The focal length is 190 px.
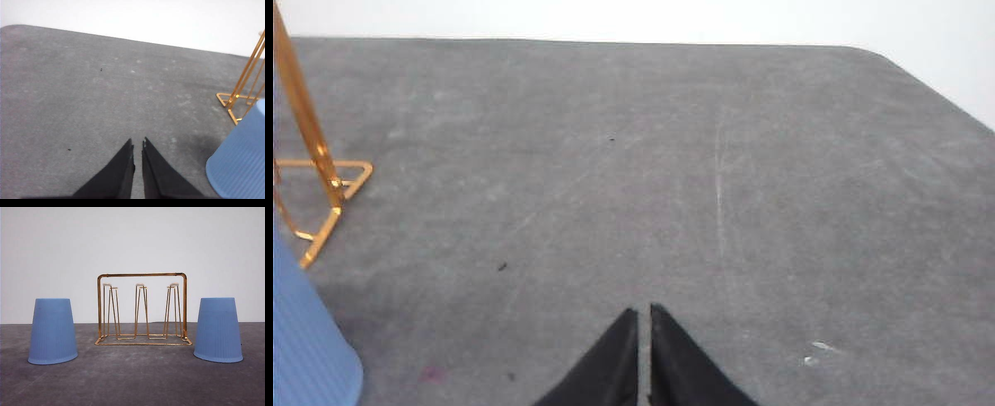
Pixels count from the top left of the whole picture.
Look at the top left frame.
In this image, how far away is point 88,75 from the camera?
42.3 cm

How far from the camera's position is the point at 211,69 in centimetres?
57.9

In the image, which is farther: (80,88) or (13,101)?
(80,88)

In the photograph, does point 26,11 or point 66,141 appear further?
point 26,11

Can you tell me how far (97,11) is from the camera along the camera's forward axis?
0.655 meters

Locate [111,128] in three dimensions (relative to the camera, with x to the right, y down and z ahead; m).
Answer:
(-0.041, 0.046, 0.292)

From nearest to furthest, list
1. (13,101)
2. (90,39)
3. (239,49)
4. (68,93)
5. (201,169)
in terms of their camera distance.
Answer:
1. (201,169)
2. (13,101)
3. (68,93)
4. (90,39)
5. (239,49)

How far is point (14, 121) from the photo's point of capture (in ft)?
0.903

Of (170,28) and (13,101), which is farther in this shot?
(170,28)

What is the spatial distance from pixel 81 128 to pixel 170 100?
19.0 cm

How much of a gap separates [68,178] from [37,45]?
43.7 cm

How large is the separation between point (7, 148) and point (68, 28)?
559mm

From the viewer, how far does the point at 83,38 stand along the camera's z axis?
642 mm

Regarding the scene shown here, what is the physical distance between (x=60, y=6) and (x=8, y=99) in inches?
18.17

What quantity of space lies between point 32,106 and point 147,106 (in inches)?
7.82

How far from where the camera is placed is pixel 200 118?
1.157ft

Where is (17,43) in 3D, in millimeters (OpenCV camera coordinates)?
(-329, -153, 517)

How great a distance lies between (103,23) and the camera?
677 millimetres

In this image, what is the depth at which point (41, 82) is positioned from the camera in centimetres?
37.1

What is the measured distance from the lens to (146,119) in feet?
1.071

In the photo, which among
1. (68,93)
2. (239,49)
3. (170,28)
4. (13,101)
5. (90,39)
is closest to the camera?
(13,101)

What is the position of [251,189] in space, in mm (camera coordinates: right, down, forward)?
(119, 94, 197)

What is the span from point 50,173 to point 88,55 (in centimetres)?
37.4
